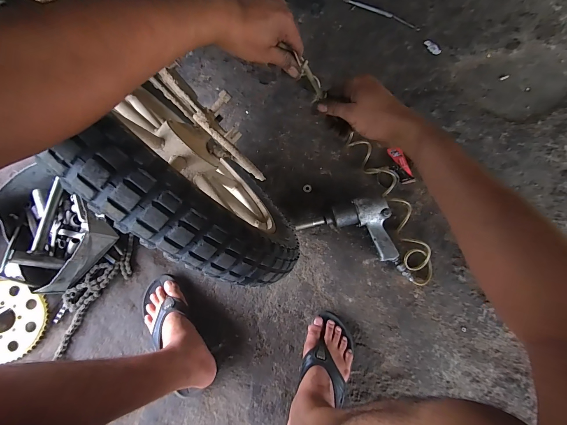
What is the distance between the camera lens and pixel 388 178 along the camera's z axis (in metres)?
0.818

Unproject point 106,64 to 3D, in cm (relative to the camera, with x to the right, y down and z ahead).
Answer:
(-13.5, -11.3, 21.2)

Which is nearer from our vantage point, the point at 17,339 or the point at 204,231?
the point at 204,231

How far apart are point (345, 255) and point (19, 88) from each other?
68.4cm

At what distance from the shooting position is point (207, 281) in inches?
28.91

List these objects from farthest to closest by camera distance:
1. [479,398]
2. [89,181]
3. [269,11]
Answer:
[479,398], [269,11], [89,181]

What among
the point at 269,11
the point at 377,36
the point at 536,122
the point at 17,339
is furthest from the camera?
the point at 377,36

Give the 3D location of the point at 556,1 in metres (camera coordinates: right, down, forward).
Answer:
(1.128, -0.870, 1.143)

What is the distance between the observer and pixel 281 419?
624 mm

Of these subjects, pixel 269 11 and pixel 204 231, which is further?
pixel 269 11

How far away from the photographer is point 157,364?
0.498 metres

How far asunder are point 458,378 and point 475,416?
1.756 feet

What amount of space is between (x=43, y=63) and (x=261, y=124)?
29.53 inches

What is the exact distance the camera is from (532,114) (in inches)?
36.80

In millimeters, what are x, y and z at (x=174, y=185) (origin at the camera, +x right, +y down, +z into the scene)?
(-106, -27, 271)

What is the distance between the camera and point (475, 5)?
1131 millimetres

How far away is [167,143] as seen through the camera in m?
0.470

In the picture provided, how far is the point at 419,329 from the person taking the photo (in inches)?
26.22

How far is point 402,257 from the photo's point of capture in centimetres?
71.6

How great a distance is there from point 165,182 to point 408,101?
918mm

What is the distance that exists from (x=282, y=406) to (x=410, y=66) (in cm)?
113.8

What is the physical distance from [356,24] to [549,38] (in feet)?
2.419

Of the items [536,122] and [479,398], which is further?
[536,122]
